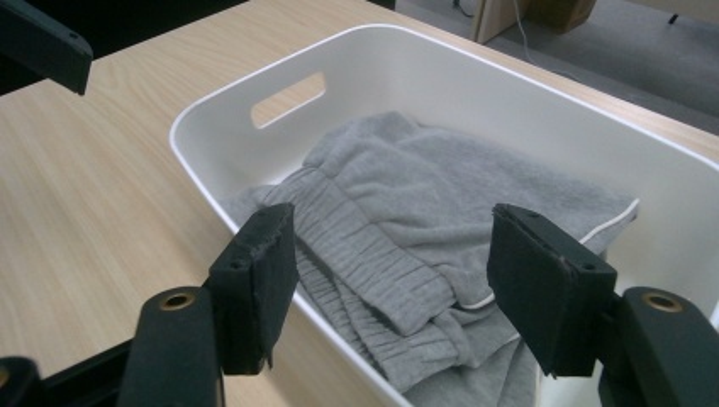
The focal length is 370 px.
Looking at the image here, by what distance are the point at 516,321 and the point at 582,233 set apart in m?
0.14

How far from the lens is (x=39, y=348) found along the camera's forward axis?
23.6 cm

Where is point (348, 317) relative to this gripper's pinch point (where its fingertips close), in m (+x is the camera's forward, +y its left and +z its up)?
(0.102, 0.015, -0.058)

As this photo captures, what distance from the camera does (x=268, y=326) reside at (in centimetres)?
7.4

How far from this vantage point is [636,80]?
4.714ft

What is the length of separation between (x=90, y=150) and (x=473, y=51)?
429mm

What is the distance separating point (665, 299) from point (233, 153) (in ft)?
0.85

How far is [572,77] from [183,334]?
68.78 inches

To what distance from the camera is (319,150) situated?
263mm

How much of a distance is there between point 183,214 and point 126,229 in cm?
4.5

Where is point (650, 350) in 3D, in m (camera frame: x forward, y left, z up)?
(0.055, -0.044, -0.022)

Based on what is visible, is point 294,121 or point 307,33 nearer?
point 294,121

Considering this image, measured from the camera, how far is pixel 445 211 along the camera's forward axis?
249 mm

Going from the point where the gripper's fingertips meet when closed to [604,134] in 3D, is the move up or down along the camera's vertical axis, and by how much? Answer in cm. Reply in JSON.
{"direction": "up", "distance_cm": 5.0}

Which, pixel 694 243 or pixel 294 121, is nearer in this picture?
pixel 694 243

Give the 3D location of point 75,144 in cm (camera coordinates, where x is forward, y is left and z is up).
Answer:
(36.1, 28.0, 5.9)

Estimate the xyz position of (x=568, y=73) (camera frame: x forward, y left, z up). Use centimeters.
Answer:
(147.7, -85.2, 52.9)

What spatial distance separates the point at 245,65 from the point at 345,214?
29.6cm

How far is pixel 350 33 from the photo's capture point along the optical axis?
29.0cm

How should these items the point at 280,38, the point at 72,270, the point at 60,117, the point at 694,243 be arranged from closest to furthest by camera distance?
the point at 694,243, the point at 72,270, the point at 60,117, the point at 280,38

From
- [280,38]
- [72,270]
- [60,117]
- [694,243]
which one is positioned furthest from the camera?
[280,38]

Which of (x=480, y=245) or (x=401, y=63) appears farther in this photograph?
(x=401, y=63)

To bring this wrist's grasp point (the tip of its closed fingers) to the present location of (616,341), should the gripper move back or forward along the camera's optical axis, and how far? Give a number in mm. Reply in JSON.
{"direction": "back", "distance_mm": 46}

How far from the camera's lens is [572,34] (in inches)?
65.20

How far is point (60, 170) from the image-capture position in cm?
33.9

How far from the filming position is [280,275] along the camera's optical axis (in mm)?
82

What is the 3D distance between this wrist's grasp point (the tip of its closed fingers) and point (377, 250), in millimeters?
123
